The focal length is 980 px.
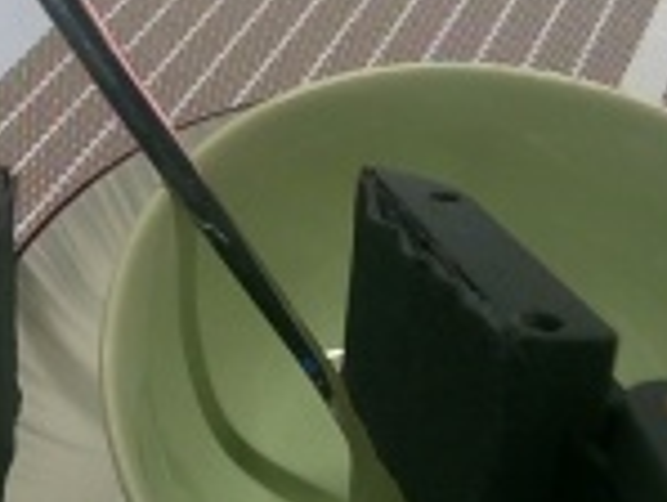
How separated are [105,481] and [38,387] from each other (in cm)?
2.3

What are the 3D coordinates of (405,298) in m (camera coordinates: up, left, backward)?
(-0.004, -0.006, -0.089)

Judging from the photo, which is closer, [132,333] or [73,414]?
[132,333]

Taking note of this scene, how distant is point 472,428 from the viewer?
0.255 feet

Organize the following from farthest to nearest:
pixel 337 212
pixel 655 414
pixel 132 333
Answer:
pixel 337 212 > pixel 132 333 > pixel 655 414

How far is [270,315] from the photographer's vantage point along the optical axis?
166mm

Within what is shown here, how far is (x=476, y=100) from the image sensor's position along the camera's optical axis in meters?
0.187

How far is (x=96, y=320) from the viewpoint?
20.4cm

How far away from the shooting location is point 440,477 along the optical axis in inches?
3.28

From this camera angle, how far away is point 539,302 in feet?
0.255

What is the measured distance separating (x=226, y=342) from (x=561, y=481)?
0.387 ft

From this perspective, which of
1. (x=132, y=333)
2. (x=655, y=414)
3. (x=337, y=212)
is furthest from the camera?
(x=337, y=212)

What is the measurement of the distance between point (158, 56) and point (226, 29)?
0.023m

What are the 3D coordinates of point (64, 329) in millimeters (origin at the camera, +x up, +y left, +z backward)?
(-17, 56, -198)

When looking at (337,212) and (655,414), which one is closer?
(655,414)

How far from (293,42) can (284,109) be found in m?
0.123

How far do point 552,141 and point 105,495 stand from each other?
4.27 inches

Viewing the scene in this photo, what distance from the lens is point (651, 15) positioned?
1.042ft

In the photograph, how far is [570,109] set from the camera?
0.613 feet

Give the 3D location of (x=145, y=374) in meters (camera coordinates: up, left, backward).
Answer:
(-0.020, 0.030, -0.156)

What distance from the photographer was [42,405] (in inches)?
7.54

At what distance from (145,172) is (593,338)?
15.7cm
